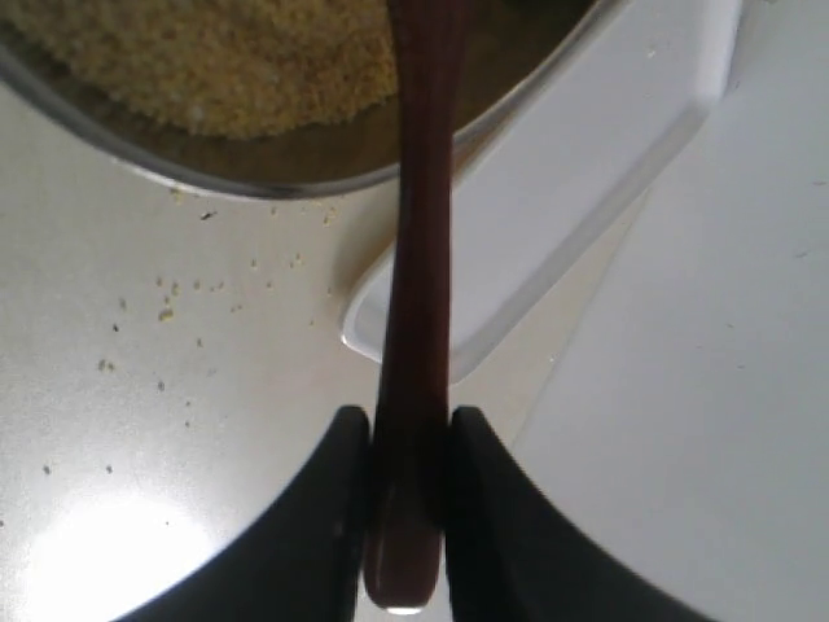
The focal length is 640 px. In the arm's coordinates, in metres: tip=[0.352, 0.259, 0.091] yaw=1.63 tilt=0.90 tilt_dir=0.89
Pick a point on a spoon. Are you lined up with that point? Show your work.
Spoon: pixel (428, 26)
Where the gripper would land if lowered straight down: (142, 177)
Gap right in the image ~ 0.033 m
Gap up in the image ~ 0.058 m
Image right, in the arm's axes = (cos(yaw), sin(yaw)) = (cos(1.63), sin(1.63)) = (-0.059, 0.998)
Image up, in the arm's axes = (-sin(yaw), cos(yaw)) = (-0.998, -0.059)
Move = gap right * image right + gap up * image up = 0.033 * (-0.059, 0.998) + 0.058 * (-0.998, -0.059) = (-0.060, 0.030) m
Goal = tip + move = (0.352, 0.259) + (-0.060, 0.030) = (0.292, 0.289) m
Length of the move = sqrt((-0.060)**2 + 0.030**2) = 0.067 m
Lined up (within 0.02 m)? 0.067 >= 0.02, so no
